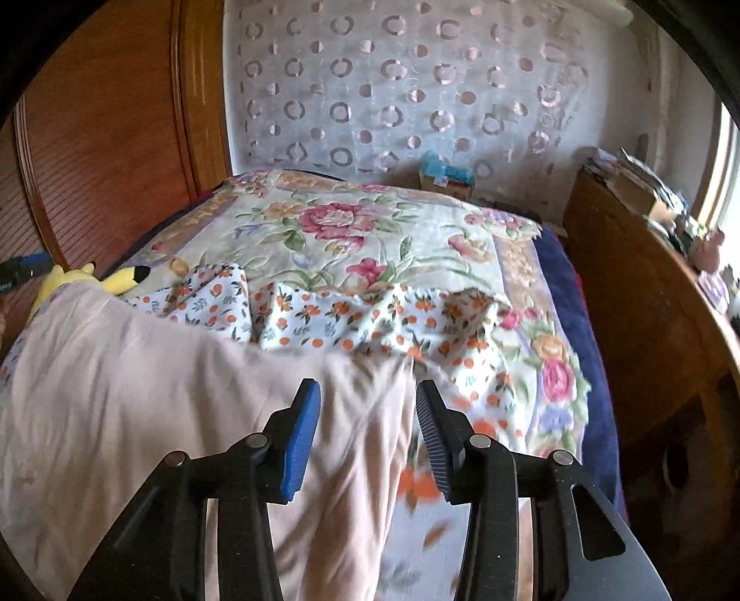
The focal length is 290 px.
What depth would a depth sensor at the camera report for point column 529, row 404?

47.0 cm.

What depth would a depth sensor at the camera report for point column 353, row 167?

165.9 cm.

What depth would a depth sensor at the camera report for point column 440, row 246?

82.7 cm.

What depth would a depth sensor at the camera report for point column 280, row 331?

53.4 cm.

What depth would a depth sensor at the camera report for point column 167, row 462?

6.1 cm.

